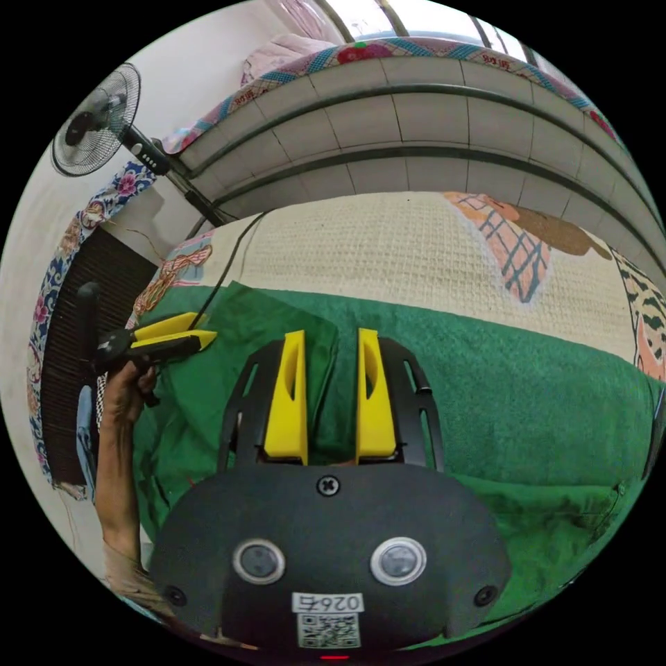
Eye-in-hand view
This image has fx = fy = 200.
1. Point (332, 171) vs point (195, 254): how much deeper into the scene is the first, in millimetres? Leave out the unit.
176
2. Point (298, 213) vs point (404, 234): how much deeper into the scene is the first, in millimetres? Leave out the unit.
106
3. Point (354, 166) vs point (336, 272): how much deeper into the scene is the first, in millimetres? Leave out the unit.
343
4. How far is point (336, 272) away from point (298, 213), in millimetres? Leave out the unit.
202
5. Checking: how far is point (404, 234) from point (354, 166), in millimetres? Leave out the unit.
635
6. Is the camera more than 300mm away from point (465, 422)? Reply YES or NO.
NO.
